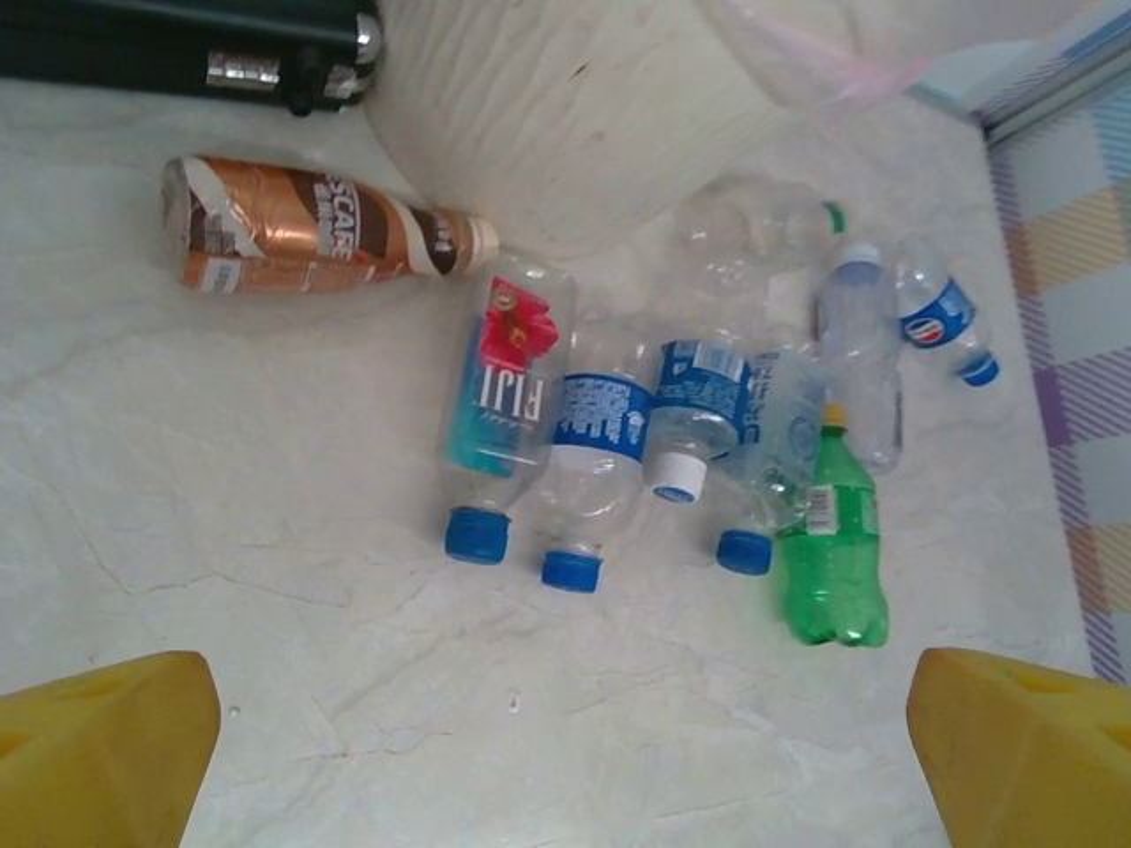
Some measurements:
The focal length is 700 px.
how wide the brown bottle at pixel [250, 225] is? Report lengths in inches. I'd say 2.1in.
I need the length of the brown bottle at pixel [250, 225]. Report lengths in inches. 6.3in.
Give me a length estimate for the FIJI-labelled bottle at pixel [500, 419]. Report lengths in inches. About 6.4in.
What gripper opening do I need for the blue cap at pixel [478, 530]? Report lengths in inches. Around 1.1in across.
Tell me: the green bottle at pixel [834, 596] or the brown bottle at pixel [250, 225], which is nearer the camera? The brown bottle is closer to the camera.
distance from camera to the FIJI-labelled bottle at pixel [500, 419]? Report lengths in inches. Around 13.4in.
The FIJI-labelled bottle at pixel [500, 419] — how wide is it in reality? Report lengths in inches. Maybe 2.1in.
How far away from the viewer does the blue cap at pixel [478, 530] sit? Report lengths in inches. The camera is 13.2in from the blue cap at pixel [478, 530].
